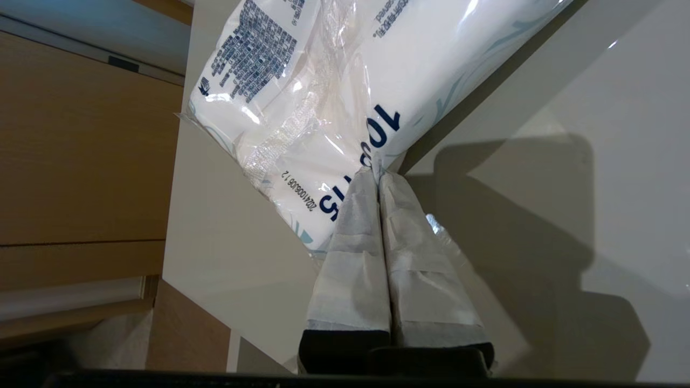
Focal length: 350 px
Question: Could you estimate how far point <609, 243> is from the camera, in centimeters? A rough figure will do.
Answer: ~12 centimeters

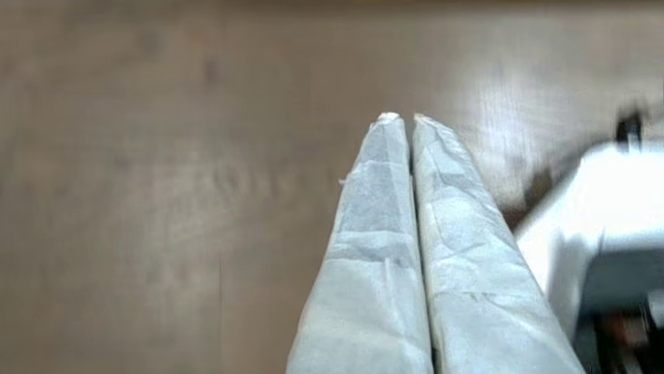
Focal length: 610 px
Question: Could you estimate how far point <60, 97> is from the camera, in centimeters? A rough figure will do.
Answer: ~89 centimeters

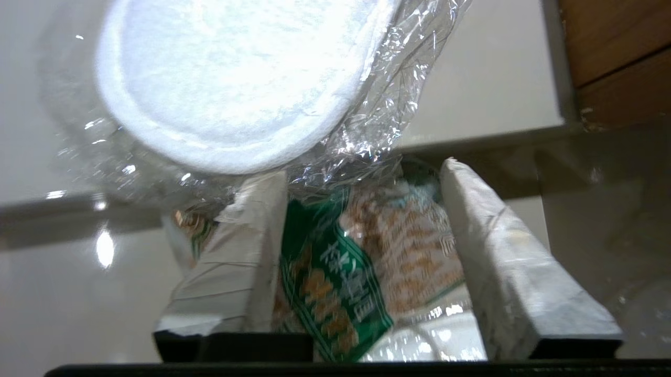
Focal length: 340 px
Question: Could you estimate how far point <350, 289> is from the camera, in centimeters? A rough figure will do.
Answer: ~29 centimeters

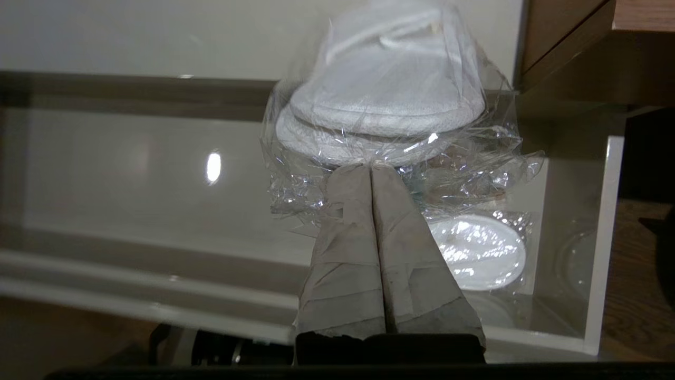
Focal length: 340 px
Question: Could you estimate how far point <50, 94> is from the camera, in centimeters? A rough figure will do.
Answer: ~67 centimeters

